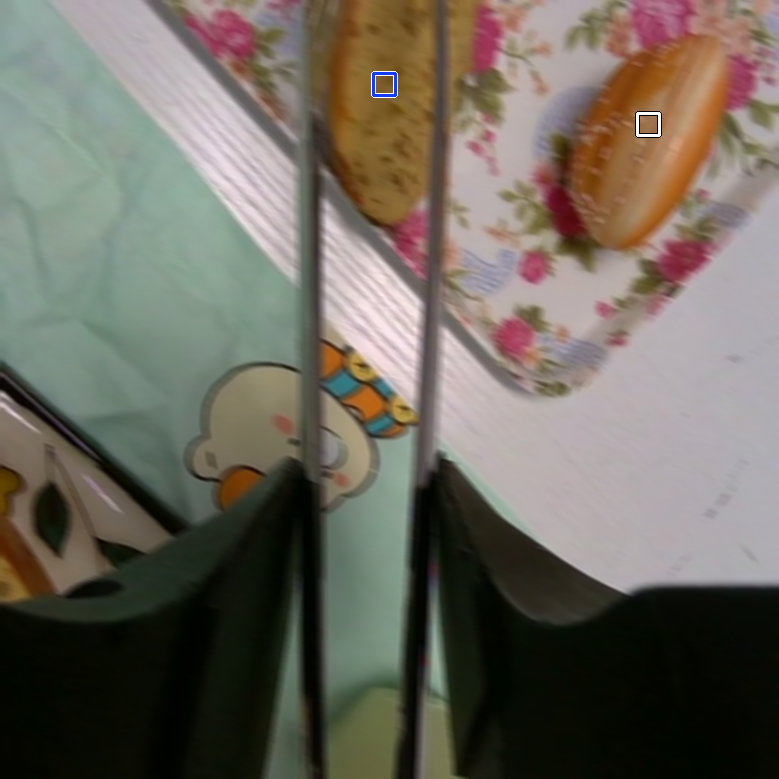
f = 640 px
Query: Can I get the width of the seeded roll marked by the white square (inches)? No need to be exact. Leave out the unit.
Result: 2
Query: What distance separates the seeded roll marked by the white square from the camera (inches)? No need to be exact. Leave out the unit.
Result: 9
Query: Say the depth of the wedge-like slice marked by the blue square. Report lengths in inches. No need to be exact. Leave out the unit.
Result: 8
